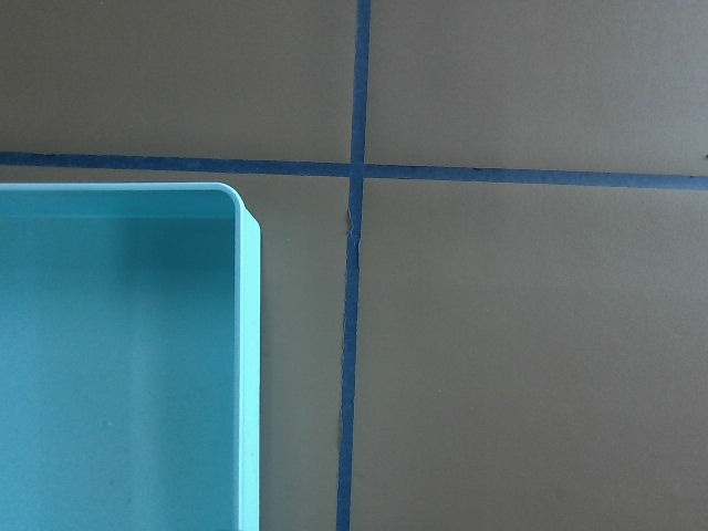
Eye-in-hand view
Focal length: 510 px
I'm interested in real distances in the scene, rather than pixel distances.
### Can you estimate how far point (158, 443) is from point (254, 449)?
77 mm

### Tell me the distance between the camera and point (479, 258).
387 mm

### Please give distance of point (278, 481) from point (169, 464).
81 mm

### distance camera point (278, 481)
386 mm

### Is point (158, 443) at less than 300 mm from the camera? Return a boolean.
False

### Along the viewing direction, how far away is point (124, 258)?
381 mm

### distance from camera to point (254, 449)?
363 mm

